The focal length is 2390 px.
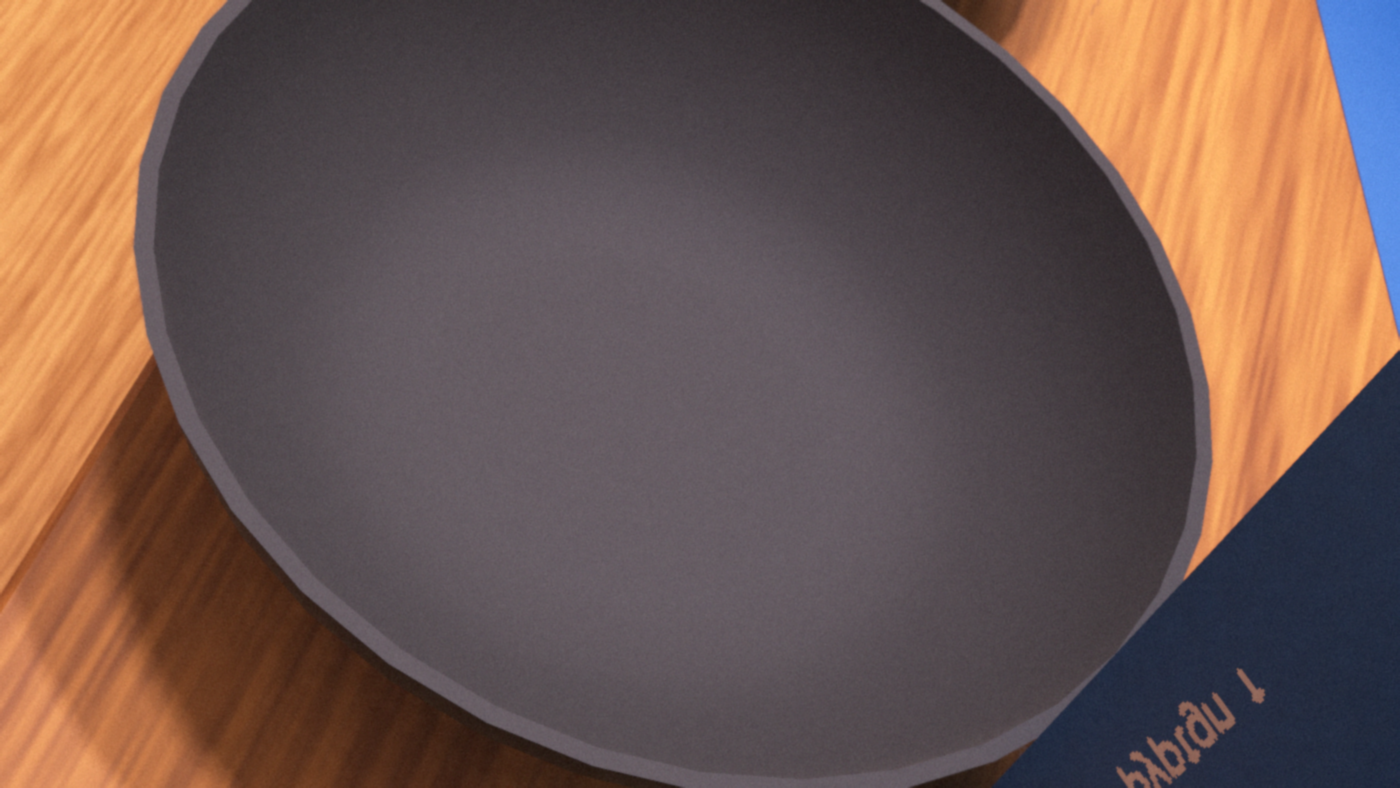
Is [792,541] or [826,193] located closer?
[792,541]

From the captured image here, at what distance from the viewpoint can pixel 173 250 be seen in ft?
1.224

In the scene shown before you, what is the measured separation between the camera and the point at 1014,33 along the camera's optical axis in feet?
1.701

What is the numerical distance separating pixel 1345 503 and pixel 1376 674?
0.85 inches

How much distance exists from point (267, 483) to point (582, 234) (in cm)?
9.4

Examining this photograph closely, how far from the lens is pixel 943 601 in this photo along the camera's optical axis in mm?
411

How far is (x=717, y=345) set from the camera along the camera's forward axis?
1.436ft

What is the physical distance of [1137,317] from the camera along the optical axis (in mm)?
426

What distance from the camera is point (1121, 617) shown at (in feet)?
1.261

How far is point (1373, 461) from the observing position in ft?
0.903

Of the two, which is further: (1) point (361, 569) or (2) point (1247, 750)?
(1) point (361, 569)

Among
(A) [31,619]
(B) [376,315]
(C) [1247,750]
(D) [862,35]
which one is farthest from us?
(D) [862,35]

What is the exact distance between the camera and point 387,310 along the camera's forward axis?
1.371 ft

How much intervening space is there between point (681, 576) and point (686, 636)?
0.012m

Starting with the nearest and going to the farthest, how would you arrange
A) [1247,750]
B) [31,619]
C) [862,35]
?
[1247,750] → [31,619] → [862,35]

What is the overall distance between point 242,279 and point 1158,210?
20.3cm

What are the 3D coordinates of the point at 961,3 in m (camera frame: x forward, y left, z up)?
(0.519, -0.057, 0.085)

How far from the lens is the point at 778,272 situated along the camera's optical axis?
45.1 centimetres

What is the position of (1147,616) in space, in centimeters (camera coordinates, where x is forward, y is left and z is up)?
(37.9, -7.1, -3.5)

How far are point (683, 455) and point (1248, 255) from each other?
5.84 inches

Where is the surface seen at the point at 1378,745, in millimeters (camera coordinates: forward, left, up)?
(288, -82, -42)

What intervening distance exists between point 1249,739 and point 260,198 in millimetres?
190
